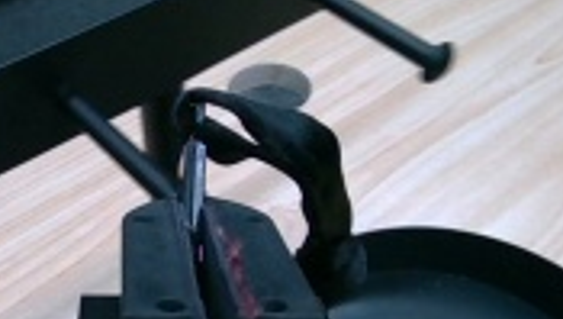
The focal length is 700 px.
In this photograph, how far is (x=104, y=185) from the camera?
37.0 cm

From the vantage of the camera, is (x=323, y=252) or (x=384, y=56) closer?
(x=323, y=252)

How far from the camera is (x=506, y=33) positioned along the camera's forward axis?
0.48m

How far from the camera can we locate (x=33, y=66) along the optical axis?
0.12m

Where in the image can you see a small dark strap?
(278, 146)

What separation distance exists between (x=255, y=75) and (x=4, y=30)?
1.29m

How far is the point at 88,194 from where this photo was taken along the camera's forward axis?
1.196 feet

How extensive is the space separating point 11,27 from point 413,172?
138.8cm

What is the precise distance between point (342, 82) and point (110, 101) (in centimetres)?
30.3

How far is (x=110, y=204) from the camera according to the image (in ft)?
1.18

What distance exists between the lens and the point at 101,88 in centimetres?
14.1

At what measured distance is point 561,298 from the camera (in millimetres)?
313

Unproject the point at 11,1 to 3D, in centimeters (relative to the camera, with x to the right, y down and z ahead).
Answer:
(-65.1, -38.9, 163.0)

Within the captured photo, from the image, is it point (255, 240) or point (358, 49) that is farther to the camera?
point (358, 49)

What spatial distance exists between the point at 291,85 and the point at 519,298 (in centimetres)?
17.8

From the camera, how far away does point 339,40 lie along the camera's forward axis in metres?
0.47

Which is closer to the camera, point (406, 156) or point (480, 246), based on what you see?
point (480, 246)

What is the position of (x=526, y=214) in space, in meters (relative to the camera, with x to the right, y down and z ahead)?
(0.114, 0.028, 0.370)
